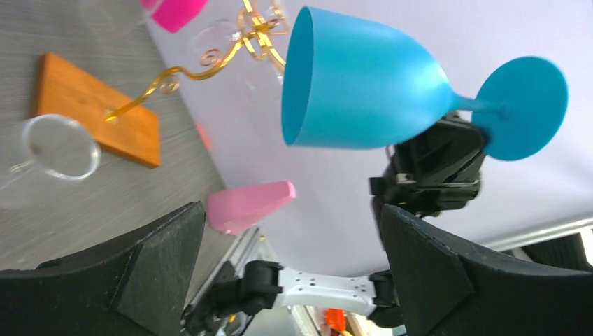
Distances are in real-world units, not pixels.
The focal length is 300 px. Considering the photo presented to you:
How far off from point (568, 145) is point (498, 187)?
0.562ft

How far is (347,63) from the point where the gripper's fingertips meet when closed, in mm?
78

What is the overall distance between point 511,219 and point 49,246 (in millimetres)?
955

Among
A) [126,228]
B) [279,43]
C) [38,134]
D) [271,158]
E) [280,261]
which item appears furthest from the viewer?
[280,261]

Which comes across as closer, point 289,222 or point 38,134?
point 38,134

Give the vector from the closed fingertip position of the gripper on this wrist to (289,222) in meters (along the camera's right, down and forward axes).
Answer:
(-0.016, 0.138, 0.737)

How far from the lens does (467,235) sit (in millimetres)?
809

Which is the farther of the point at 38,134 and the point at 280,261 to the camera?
the point at 280,261

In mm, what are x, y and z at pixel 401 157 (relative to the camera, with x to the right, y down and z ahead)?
(115, -13, 329)

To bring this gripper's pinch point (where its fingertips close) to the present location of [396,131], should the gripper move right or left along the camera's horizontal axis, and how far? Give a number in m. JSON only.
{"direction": "right", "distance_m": 0.062}

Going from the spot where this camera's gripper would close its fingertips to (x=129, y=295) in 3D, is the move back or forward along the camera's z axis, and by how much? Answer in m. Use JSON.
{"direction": "back", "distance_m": 0.068}

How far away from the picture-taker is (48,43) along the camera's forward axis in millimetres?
473

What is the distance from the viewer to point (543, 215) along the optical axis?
29.90 inches

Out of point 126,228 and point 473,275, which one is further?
point 126,228

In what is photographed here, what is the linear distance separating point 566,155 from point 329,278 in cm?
63.6

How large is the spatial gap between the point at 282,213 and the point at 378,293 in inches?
14.87

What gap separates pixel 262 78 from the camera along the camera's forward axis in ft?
2.523

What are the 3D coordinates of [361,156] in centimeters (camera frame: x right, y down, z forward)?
(16.9, -3.3, 79.0)

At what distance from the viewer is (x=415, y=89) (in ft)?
0.553

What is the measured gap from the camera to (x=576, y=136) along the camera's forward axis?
693 mm

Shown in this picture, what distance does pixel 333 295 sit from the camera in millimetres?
566

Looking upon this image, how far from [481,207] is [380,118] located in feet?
2.496

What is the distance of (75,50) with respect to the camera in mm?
517

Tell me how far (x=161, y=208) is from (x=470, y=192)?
1.702 ft

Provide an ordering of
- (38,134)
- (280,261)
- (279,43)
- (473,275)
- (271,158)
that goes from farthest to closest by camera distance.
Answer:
(280,261), (271,158), (279,43), (38,134), (473,275)

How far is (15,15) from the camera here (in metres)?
0.442

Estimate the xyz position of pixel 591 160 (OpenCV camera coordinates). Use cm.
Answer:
(69.4, -2.0, 70.3)
